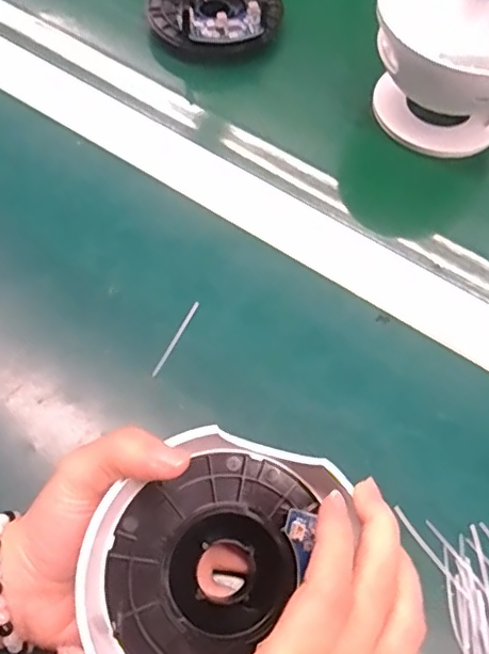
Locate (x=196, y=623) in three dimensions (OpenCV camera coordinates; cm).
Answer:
(-2.0, 12.3, 24.1)

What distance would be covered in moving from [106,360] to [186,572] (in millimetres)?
129

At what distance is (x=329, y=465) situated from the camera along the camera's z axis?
24.2 cm

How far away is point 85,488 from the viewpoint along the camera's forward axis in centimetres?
21.9

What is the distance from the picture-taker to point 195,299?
348 millimetres

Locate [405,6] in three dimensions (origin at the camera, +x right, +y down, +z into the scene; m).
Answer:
(0.102, -0.202, 0.395)

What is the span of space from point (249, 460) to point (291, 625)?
0.259 feet

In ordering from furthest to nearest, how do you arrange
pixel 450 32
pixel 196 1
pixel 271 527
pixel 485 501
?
pixel 196 1 > pixel 450 32 > pixel 485 501 > pixel 271 527

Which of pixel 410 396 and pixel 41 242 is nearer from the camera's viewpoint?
pixel 410 396

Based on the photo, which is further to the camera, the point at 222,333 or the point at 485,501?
the point at 222,333

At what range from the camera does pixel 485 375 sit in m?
0.34

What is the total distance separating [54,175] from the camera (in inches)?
15.25

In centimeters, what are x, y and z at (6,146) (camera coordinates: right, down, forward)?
(-15.6, -11.8, 40.0)

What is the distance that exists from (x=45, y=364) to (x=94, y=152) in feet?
0.52

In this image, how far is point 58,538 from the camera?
22.0cm

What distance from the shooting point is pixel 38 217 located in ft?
1.21

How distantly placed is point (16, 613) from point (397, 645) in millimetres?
144

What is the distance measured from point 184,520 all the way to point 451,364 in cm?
17.6

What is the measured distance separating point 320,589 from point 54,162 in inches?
12.35

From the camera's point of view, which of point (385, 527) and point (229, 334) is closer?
point (385, 527)

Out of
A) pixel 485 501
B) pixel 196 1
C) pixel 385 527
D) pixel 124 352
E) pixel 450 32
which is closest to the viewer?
pixel 385 527

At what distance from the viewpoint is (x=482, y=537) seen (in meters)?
0.29

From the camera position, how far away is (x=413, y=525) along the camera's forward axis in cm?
29.1
